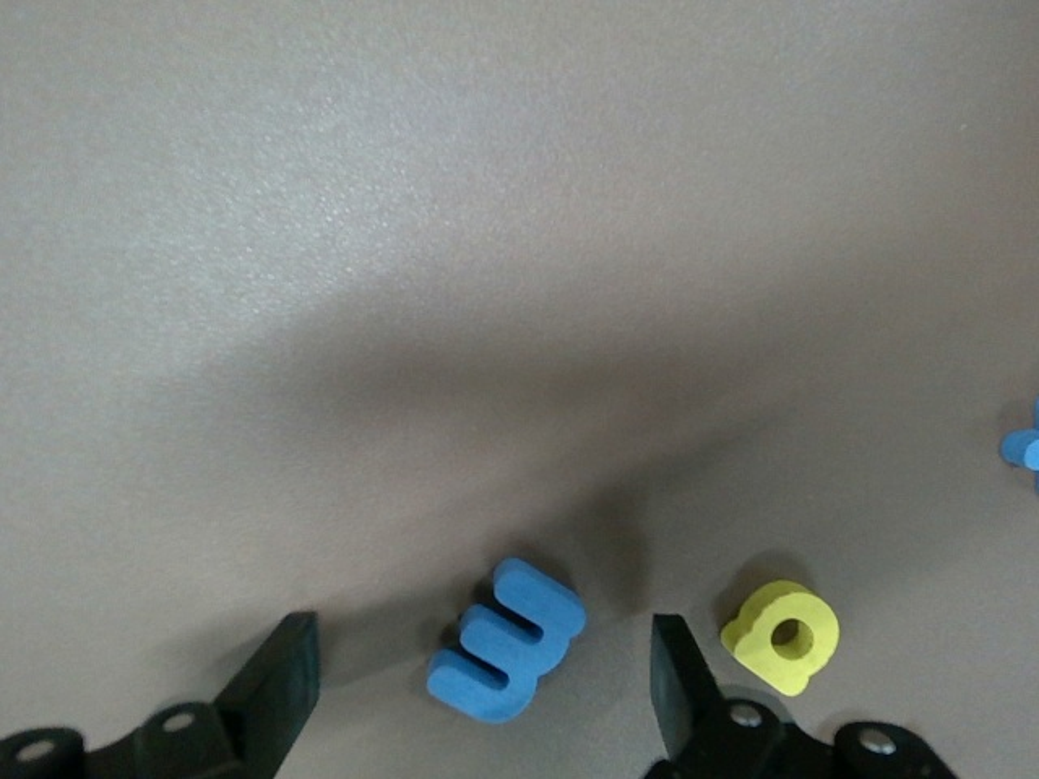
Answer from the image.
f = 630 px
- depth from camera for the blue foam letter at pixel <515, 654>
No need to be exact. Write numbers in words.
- fifteen centimetres
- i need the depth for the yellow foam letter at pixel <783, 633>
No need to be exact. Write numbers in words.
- sixteen centimetres
